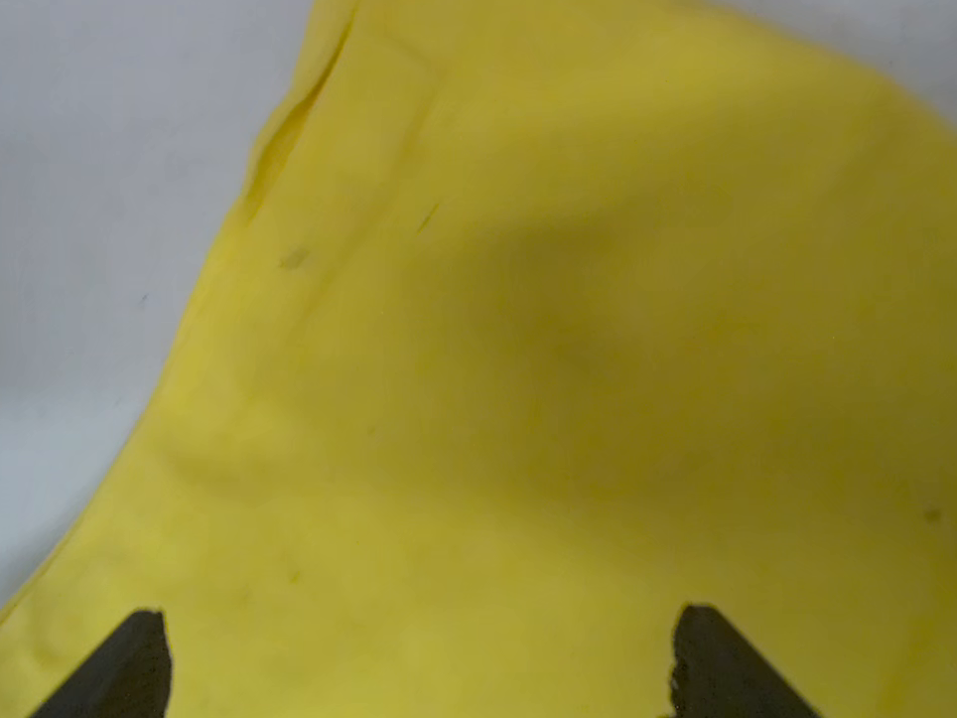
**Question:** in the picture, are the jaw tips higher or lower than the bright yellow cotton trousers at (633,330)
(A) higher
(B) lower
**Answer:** (B) lower

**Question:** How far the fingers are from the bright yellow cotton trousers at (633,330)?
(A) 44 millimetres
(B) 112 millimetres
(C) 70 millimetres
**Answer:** (B) 112 millimetres

